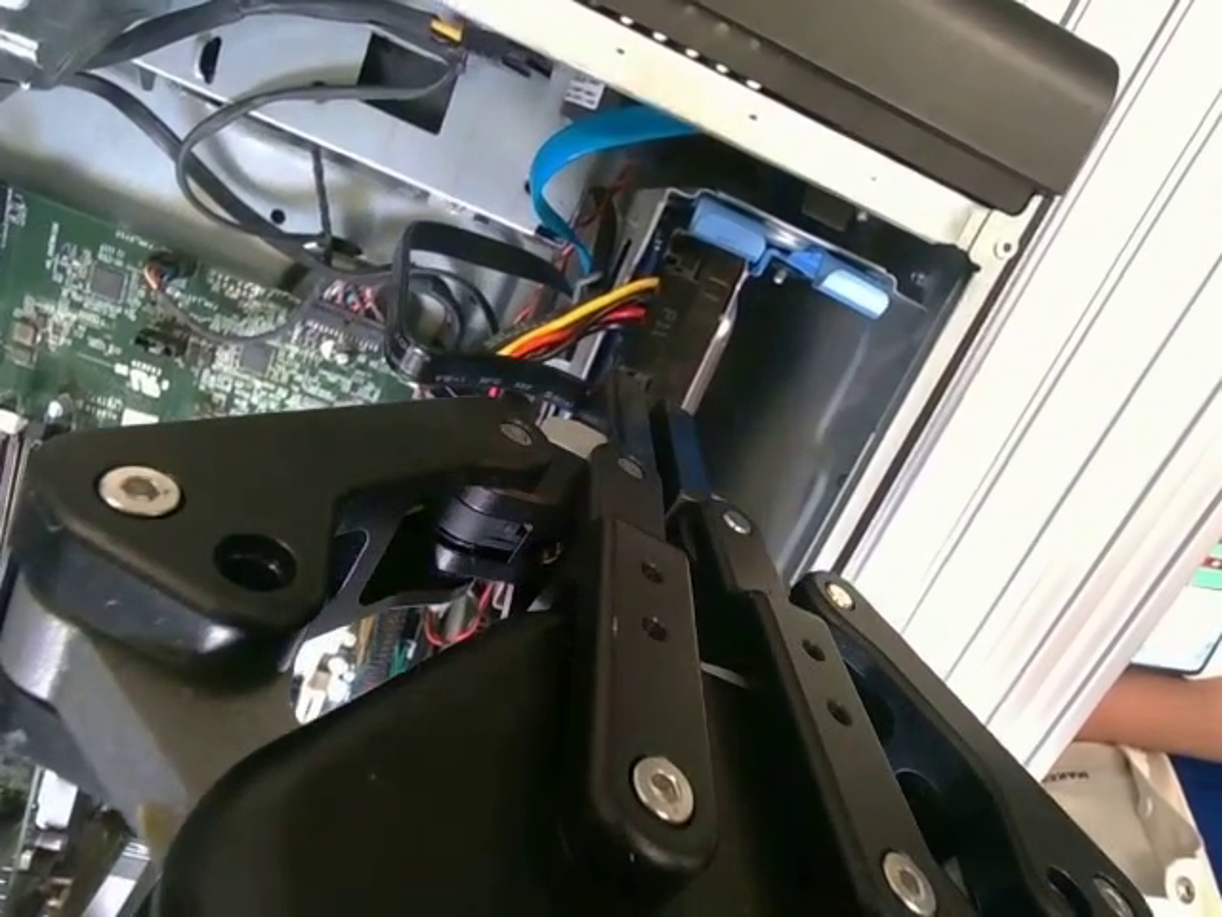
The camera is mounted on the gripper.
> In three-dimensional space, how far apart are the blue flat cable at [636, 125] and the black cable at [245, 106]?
The vector from the blue flat cable at [636, 125] to the black cable at [245, 106] has a length of 0.112 metres.
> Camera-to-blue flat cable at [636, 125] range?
Measured from the camera, the blue flat cable at [636, 125] is 0.157 metres away.
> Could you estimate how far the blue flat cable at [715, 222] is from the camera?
The estimated depth of the blue flat cable at [715, 222] from the camera is 0.162 metres.
